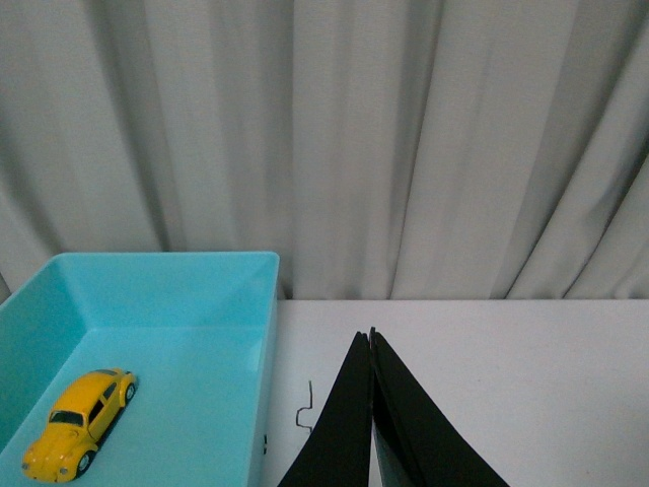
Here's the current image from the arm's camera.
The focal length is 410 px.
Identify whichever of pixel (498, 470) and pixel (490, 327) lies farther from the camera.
Pixel (490, 327), by depth.
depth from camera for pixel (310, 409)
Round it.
Around 39 cm.
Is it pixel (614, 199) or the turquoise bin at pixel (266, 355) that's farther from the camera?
Pixel (614, 199), by depth.
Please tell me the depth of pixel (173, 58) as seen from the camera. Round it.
About 35 cm.
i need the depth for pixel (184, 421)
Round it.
About 38 cm.
